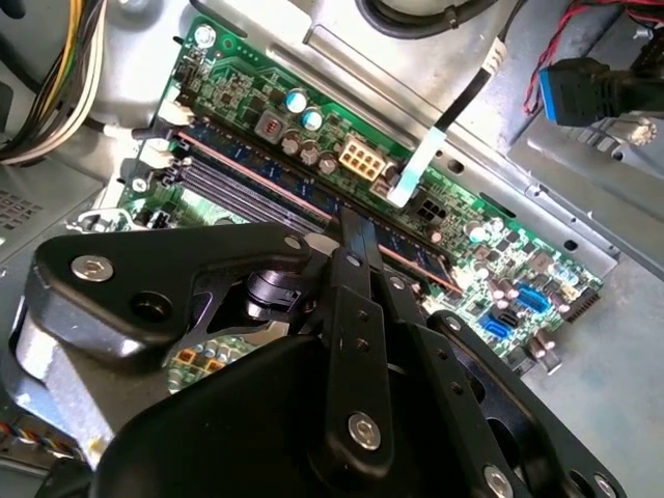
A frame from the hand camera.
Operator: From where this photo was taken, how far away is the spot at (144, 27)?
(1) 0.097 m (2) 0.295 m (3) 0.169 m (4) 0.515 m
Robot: 3
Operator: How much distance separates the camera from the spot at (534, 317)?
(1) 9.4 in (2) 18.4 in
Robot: 1
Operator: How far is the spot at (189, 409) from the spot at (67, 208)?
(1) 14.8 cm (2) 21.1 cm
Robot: 1
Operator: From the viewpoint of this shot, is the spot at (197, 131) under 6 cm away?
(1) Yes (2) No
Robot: 2
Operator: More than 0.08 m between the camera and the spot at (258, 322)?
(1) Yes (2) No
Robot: 1
